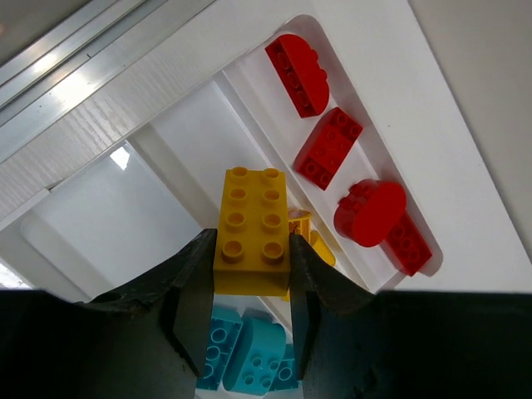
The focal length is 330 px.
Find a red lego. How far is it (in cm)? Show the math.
Position in the image: (294, 60)
Edges: (282, 35), (322, 111)
Span in pixels = sqrt((322 - 282)^2 + (111 - 35)^2) = 86 px
Actual span ≈ 6.2 cm
Distance from the camera = focal length * actual span / span in pixels = 330 * 6.2 / 86 = 23.8 cm
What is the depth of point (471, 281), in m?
0.38
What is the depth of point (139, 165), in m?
0.24
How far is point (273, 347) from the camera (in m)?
0.27
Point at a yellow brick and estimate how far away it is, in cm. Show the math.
Position in the image: (252, 258)
Edges: (218, 230), (288, 232)
Span in pixels = sqrt((288 - 218)^2 + (232 - 230)^2) = 70 px
Actual span ≈ 3.0 cm
Distance from the camera = focal length * actual span / span in pixels = 330 * 3.0 / 70 = 14.1 cm
